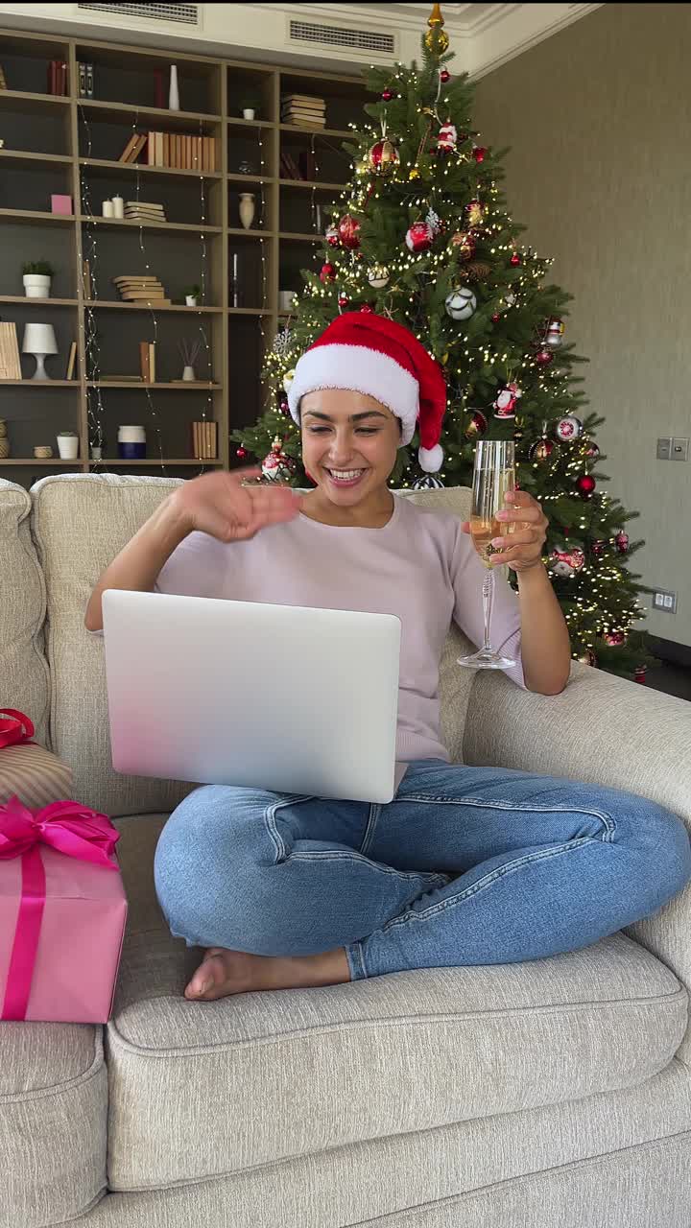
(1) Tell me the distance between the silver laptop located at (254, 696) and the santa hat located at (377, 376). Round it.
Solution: 2 ft.
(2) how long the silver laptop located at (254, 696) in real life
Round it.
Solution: 1 ft.
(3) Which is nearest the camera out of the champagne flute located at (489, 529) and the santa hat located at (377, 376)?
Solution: The champagne flute.
